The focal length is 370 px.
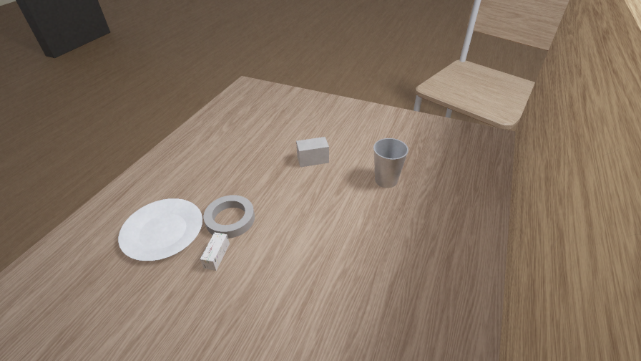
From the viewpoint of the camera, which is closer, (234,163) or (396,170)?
(396,170)

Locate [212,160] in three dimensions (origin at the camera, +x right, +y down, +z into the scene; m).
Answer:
(-0.304, -0.057, 1.035)

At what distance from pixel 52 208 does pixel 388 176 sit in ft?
5.53

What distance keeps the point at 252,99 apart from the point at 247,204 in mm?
524

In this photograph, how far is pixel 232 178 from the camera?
977 millimetres

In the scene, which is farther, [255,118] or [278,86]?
[278,86]

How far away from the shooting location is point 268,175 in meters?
0.98

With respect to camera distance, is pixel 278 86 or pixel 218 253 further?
pixel 278 86

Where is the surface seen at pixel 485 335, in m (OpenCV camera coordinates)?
(0.295, 0.277, 0.660)

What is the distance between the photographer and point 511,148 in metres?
1.05

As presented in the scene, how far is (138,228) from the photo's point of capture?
2.779 feet

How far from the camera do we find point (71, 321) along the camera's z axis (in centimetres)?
69.0

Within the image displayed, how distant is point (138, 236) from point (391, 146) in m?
0.64

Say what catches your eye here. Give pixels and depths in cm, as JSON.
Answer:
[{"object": "cup", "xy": [388, 166], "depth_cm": 88.1}, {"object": "plate", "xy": [160, 229], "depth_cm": 84.7}, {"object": "box", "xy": [214, 251], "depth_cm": 76.2}, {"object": "block", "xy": [312, 152], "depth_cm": 98.1}]

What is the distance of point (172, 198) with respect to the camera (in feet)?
2.96

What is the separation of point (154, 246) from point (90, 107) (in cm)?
208.6

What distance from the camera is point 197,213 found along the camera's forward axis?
0.87 m

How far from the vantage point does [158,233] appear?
839mm
